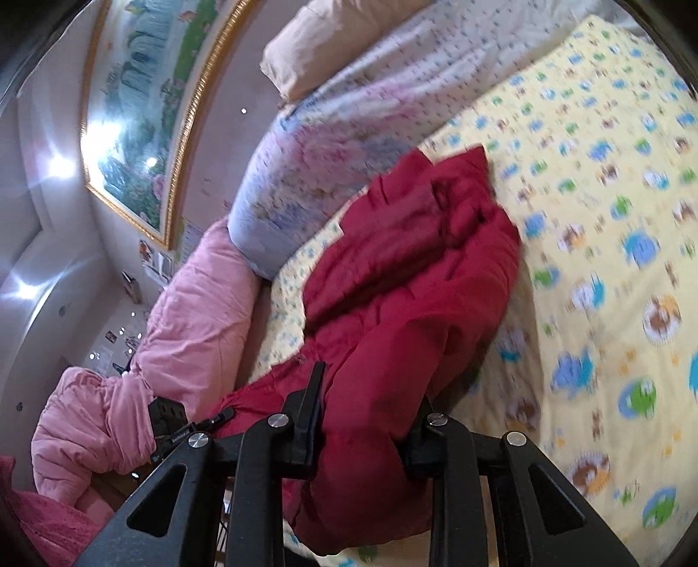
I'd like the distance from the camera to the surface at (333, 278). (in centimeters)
About 46.4 centimeters
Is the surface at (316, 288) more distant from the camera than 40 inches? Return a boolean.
False
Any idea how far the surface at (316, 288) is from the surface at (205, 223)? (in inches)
About 41.3 inches
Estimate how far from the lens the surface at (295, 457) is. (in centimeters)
About 6.8 centimeters
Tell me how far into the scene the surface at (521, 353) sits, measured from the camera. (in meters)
About 0.178 meters
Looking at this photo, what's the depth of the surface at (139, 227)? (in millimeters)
About 1314 millimeters
